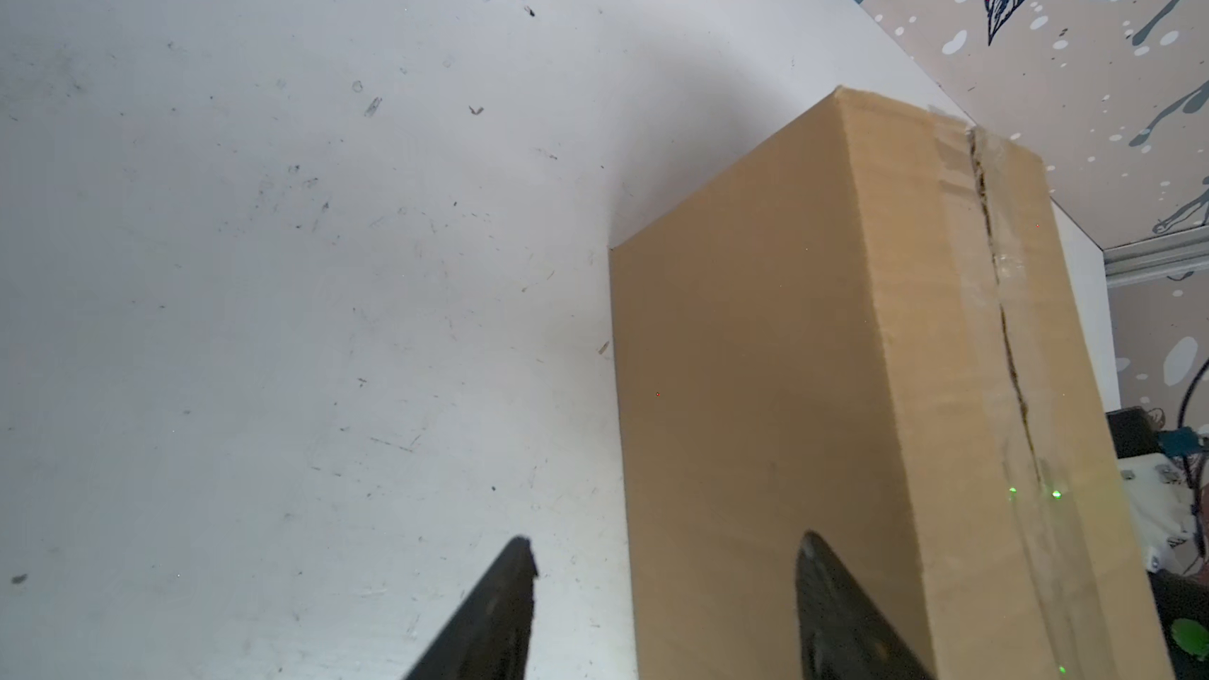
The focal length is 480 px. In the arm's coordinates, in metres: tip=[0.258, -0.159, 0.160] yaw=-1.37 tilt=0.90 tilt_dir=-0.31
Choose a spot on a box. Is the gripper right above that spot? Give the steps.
Box: at (857, 382)
Going straight down, the gripper lands at: (485, 487)
Error right in the image ≈ 0.063 m
Error up in the image ≈ 0.034 m
Image right, in the arm's axes = (cos(yaw), sin(yaw)) = (cos(-1.37), sin(-1.37)) = (0.199, -0.980)
Image up, in the arm's axes = (-sin(yaw), cos(yaw)) = (0.980, 0.199)
Move = error right × image right + error up × image up = 0.063 × (0.199, -0.980) + 0.034 × (0.980, 0.199) = (0.046, -0.055) m
Goal = tip + move = (0.258, -0.159) + (0.046, -0.055) = (0.304, -0.214) m
Length of the move = √(0.046² + (-0.055)²) = 0.072 m
Lined up (within 0.02 m)? 0.072 ≥ 0.02, so no
